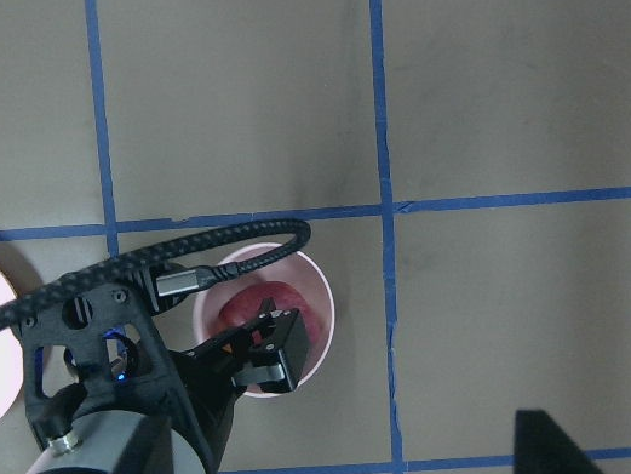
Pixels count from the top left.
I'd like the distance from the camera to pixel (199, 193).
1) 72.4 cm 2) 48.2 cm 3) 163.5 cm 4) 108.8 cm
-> 2) 48.2 cm
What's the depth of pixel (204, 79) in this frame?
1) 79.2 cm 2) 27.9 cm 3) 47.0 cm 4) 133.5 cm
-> 3) 47.0 cm
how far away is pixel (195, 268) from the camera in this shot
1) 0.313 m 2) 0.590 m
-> 1) 0.313 m
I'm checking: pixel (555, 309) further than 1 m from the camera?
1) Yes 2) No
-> 2) No
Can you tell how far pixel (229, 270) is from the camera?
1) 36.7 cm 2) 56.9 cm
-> 1) 36.7 cm
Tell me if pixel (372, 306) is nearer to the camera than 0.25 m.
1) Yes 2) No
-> 2) No
